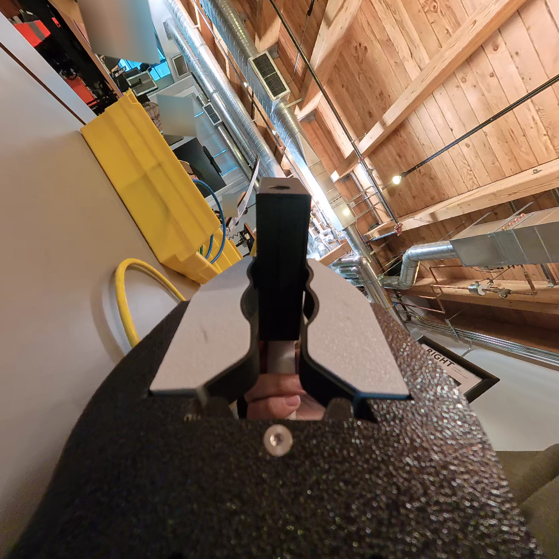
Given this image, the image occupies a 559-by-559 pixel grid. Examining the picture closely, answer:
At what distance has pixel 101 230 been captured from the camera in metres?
0.23

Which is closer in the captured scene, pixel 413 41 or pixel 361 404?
pixel 361 404

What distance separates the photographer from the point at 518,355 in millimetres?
2749

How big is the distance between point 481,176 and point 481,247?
101.5 centimetres

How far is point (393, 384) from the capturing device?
6.4 cm

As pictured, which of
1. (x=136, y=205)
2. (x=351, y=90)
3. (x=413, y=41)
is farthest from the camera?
(x=351, y=90)

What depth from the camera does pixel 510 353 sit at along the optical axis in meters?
2.83

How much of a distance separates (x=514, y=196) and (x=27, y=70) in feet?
9.53

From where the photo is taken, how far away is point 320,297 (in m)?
0.10

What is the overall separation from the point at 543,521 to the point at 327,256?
4300 millimetres

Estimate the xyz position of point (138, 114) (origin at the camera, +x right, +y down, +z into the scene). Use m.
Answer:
(-0.218, -0.255, 0.363)

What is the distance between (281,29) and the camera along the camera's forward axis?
3.76 m

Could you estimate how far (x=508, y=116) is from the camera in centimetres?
204.0

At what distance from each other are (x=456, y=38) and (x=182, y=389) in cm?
281.7

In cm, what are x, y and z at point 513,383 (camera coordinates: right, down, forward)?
(249.9, 111.6, 250.9)

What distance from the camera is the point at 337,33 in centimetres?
274.7

